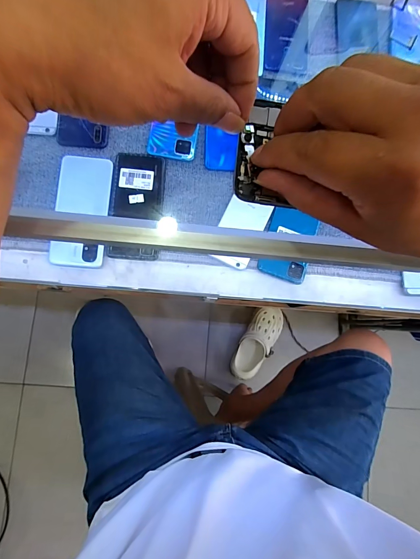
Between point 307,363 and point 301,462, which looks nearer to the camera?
point 301,462

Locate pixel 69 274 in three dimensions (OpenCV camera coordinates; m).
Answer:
(-0.206, -0.008, 0.460)

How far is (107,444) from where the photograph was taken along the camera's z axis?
0.515m

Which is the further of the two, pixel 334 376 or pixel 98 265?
pixel 334 376

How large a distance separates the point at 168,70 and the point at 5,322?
1.094m

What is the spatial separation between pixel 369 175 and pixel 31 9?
0.147m

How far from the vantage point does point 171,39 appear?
0.136m

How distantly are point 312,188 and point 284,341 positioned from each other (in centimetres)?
97.7

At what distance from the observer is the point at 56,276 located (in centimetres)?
46.1

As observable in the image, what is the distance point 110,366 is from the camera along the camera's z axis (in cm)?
56.7

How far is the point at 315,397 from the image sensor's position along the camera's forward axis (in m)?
0.596

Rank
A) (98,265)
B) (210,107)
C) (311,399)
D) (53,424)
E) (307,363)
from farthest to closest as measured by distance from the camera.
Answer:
(53,424) → (307,363) → (311,399) → (98,265) → (210,107)

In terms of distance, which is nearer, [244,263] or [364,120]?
[364,120]

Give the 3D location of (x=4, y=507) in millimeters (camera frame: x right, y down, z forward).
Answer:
(-628, 698, 955)

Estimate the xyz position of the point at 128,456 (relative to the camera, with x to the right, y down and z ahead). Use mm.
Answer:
(-132, 287, 507)

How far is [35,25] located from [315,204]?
15.1 cm

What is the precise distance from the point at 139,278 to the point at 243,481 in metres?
0.295

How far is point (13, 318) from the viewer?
3.322 feet

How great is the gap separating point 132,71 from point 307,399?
23.68 inches

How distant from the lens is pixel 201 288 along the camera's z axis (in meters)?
0.477

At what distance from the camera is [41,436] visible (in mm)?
1005

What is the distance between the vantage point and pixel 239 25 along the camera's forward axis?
15.5 centimetres

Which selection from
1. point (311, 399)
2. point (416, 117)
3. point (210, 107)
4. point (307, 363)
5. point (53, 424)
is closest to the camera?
point (416, 117)
